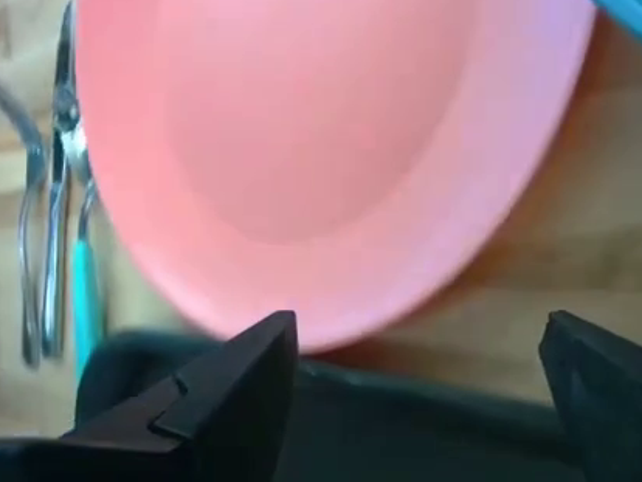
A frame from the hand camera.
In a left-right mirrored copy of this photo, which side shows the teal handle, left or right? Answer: right
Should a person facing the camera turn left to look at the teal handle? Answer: no
